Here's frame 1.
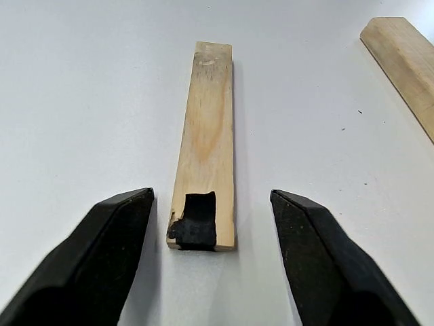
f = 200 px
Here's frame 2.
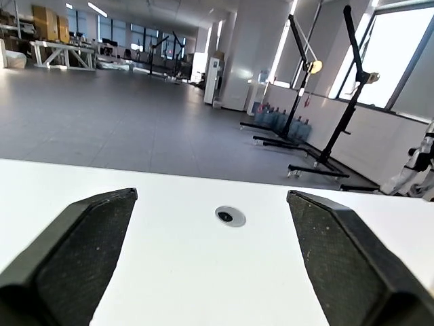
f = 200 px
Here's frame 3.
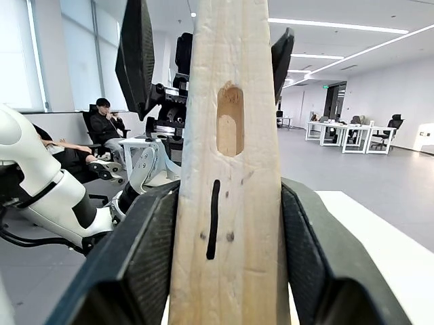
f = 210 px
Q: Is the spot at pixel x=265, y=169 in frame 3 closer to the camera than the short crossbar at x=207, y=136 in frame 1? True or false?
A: true
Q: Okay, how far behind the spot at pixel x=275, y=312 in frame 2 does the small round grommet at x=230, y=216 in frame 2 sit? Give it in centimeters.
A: 13.2
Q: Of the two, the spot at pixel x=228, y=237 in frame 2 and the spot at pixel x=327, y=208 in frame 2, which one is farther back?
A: spot at pixel x=228, y=237 in frame 2
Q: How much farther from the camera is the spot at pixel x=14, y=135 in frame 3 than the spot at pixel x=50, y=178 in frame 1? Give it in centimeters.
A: 11.5
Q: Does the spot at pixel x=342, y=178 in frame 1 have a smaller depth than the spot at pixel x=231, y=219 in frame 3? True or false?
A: false
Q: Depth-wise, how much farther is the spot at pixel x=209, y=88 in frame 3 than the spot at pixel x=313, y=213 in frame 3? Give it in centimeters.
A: 2.8
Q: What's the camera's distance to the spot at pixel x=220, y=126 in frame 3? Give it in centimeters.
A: 8.9
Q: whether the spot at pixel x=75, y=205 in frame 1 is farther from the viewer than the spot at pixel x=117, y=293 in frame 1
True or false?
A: true
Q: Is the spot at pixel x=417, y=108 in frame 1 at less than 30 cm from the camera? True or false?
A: true
